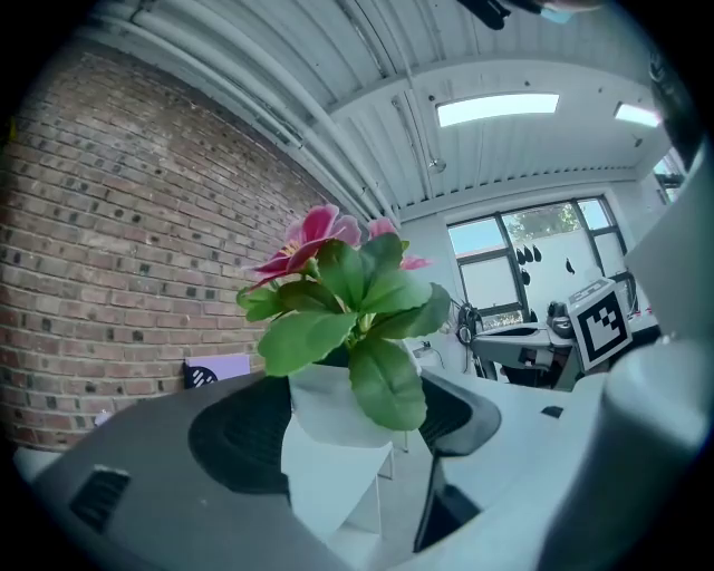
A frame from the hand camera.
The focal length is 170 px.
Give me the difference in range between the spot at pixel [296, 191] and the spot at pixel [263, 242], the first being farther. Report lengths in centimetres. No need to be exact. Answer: 32 centimeters
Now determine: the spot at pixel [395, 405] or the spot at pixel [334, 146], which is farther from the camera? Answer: the spot at pixel [334, 146]
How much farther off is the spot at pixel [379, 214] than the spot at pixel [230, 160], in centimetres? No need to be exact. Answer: 144 centimeters
